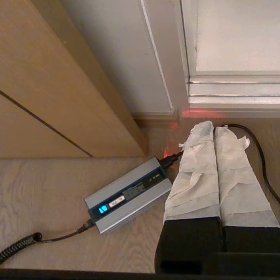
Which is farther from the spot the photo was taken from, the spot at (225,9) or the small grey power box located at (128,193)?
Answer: The spot at (225,9).
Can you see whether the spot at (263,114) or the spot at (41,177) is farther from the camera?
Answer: The spot at (41,177).
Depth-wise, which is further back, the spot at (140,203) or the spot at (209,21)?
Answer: The spot at (209,21).
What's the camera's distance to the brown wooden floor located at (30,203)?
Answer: About 81.0 cm.
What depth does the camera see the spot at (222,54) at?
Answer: About 74.4 cm.
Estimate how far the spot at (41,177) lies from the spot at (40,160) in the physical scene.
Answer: About 5.3 cm.
